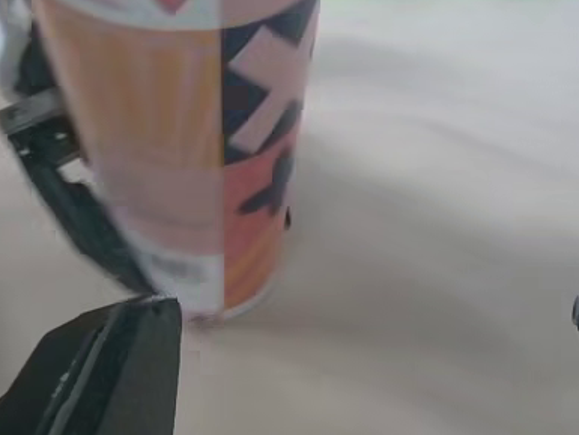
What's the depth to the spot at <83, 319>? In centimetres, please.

7.8 centimetres.

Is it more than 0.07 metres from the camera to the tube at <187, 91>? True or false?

True.

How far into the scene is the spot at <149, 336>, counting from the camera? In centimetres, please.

8.3 centimetres.

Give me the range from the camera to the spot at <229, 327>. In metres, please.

0.214 metres.

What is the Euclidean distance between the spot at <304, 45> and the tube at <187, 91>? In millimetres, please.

31 millimetres.

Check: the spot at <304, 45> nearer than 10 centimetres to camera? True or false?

False.

